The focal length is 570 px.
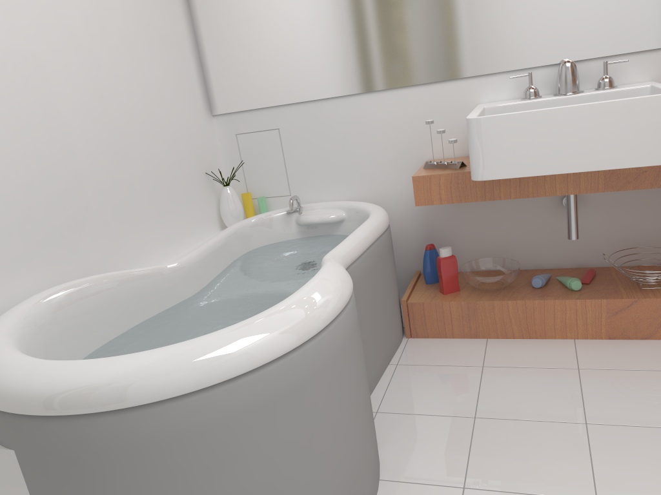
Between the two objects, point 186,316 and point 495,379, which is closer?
point 186,316

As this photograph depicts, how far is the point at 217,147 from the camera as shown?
288 cm

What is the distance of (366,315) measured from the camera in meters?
2.08

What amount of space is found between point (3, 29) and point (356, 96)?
1.40 meters

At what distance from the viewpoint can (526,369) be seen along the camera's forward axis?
210 cm

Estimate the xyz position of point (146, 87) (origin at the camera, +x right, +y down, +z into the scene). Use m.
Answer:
(-0.76, -0.66, 2.37)

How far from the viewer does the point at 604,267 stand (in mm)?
2467

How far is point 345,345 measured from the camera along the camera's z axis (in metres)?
1.41

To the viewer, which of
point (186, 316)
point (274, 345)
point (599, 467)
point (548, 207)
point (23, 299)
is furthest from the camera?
point (548, 207)

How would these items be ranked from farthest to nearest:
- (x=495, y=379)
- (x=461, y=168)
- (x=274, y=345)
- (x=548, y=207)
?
(x=548, y=207), (x=461, y=168), (x=495, y=379), (x=274, y=345)

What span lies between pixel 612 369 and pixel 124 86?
6.90 ft

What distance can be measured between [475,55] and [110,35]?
1450mm

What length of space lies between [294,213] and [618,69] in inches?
58.3

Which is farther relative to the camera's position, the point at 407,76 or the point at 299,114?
the point at 299,114

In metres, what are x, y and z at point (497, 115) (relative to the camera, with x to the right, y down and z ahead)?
(0.56, -0.44, 1.91)

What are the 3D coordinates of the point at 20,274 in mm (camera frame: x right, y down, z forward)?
(-951, 82, 1760)

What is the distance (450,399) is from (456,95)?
4.19 feet

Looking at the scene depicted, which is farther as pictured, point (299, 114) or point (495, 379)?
point (299, 114)

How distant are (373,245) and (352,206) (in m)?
0.47

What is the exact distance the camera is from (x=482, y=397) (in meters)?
1.97

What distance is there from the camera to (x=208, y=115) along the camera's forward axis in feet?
9.22

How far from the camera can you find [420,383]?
83.6 inches

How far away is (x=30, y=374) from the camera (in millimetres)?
1159
